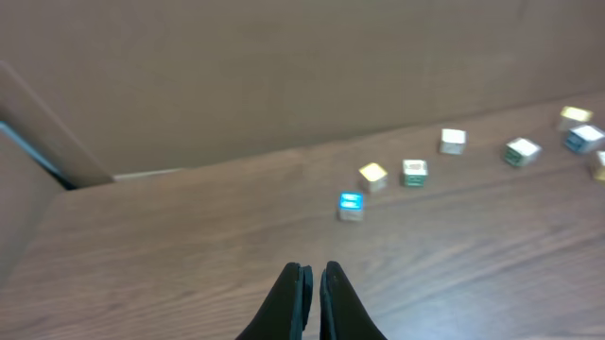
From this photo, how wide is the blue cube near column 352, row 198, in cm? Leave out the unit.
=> 3.4
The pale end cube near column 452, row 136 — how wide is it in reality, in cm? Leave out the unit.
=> 3.7
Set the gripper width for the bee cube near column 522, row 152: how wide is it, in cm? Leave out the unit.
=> 4.8
